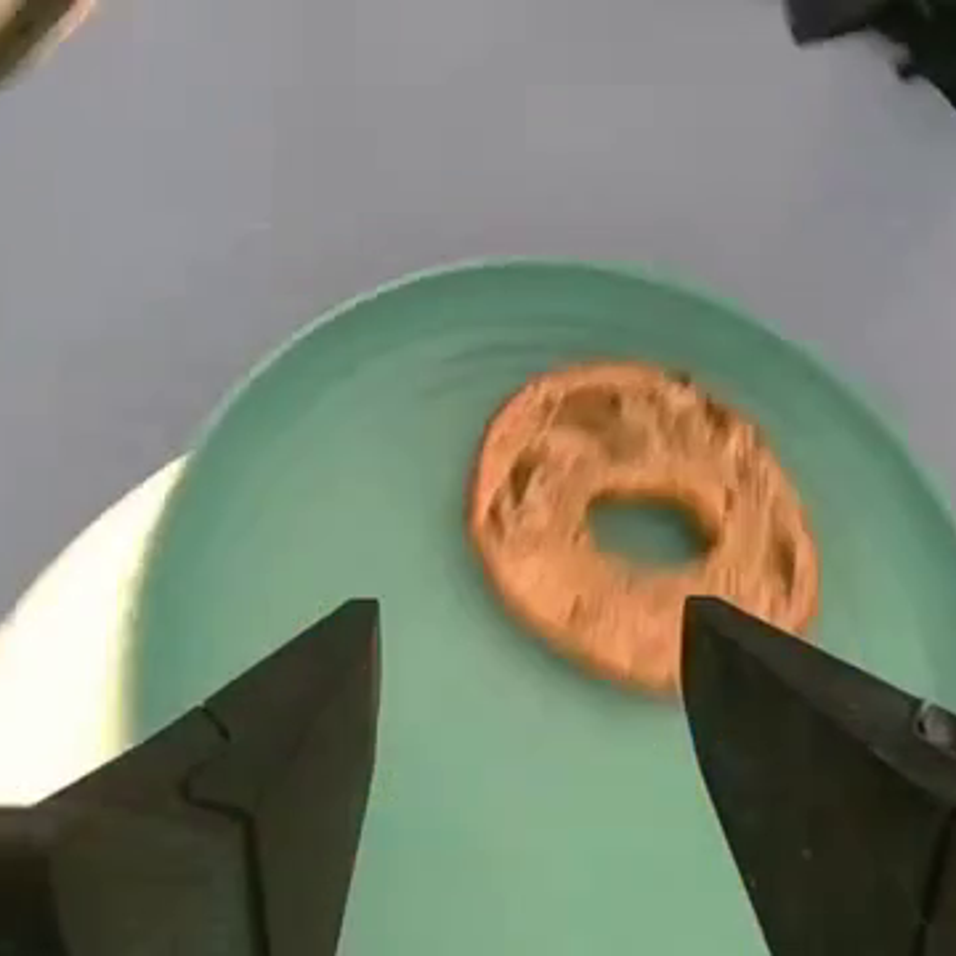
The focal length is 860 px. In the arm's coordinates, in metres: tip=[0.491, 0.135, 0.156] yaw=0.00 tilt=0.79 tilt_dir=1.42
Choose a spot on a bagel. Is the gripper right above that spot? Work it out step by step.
Bagel: pixel (638, 532)
Going straight down, the gripper lands at: (401, 759)
Error right in the picture: about 0.072 m
Error up in the picture: about 0.067 m
Picture right, in the arm's axes = (cos(yaw), sin(yaw)) = (cos(0.00), sin(0.00)) = (1.000, 0.000)
Picture up, in the arm's axes = (-sin(yaw), cos(yaw)) = (0.000, 1.000)
Move = error right * picture right + error up * picture up = 0.072 * (1.000, 0.000) + 0.067 * (0.000, 1.000) = (0.072, 0.067) m
New position = tip + move = (0.491, 0.135) + (0.072, 0.067) = (0.563, 0.202) m
Length of the move = sqrt(0.072^2 + 0.067^2) = 0.098 m
Lined up (within 0.02 m)? 0.098 >= 0.02, so no
